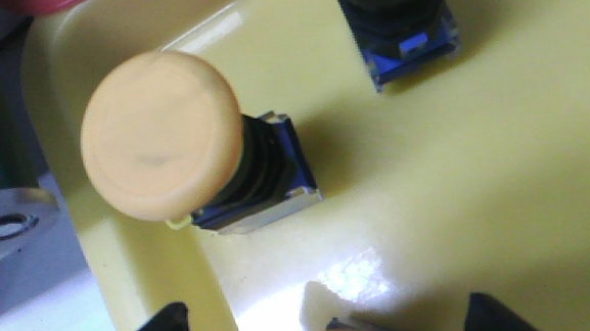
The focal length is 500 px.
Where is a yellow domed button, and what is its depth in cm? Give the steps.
Position in the image: (162, 125)
Endpoints: (101, 195), (221, 75)
Size in the image = sqrt((221 - 101)**2 + (195 - 75)**2) = 170 px
Actual size ~ 3.8 cm
Depth = focal length * actual size / size in the image = 500 * 3.8 / 170 = 11.2 cm
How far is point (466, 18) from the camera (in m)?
0.178
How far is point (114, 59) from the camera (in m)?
0.195
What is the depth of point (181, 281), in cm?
17.5
